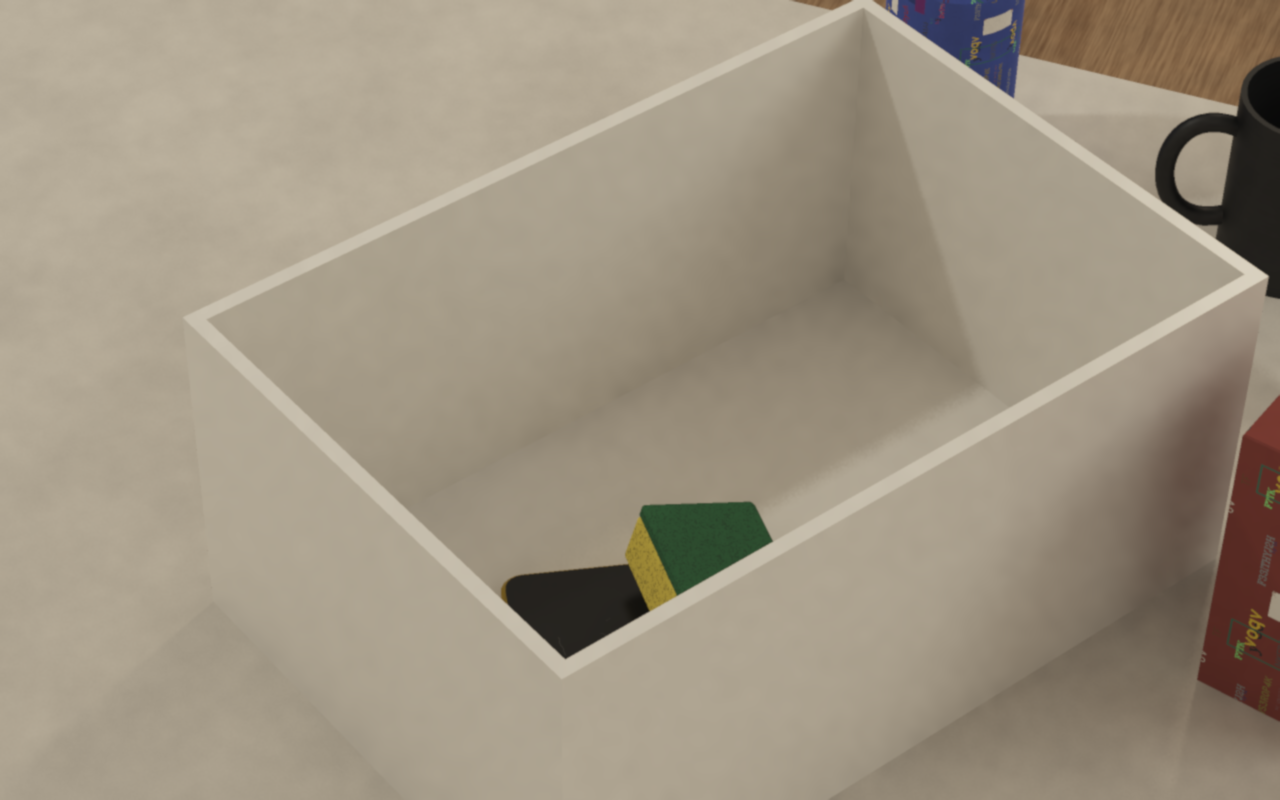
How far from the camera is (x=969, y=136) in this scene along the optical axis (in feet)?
4.947

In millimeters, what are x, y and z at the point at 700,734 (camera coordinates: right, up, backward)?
(24, -133, -1298)

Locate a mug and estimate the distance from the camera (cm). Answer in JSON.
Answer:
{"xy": [1246, 176], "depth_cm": 161.1}

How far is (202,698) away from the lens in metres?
1.432

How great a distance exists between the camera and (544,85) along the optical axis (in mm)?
1766

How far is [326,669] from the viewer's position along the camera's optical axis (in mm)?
1400

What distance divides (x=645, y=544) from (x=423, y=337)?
0.447ft

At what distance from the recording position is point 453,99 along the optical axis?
1.756 m

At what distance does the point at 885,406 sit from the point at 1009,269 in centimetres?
9.7

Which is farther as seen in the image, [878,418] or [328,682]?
[878,418]

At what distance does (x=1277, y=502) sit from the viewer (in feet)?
4.449

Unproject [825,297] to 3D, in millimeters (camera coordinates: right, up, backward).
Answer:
(93, 51, -1634)

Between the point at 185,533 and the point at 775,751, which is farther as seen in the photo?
the point at 185,533

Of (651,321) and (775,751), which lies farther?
(651,321)

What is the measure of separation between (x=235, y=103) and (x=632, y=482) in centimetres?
36.4

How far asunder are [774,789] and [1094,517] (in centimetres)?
18.6

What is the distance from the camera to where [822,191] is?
1.591 m

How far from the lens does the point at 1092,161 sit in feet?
4.749
